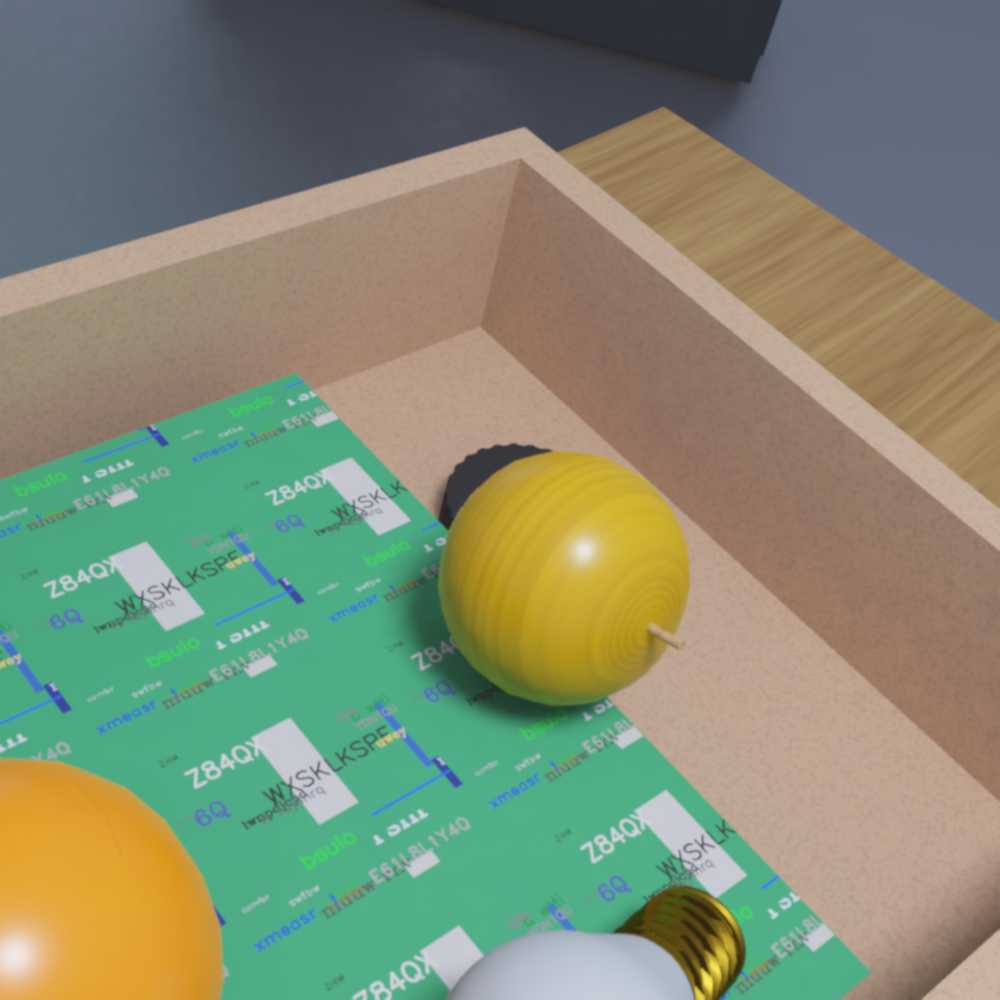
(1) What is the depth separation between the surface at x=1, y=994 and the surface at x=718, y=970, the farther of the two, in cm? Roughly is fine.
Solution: 9 centimeters
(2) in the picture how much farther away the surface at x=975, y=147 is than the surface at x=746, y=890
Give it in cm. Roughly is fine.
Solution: 166 centimeters
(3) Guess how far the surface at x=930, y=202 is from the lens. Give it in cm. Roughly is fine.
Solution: 190 centimeters
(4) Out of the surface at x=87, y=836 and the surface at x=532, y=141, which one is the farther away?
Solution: The surface at x=532, y=141
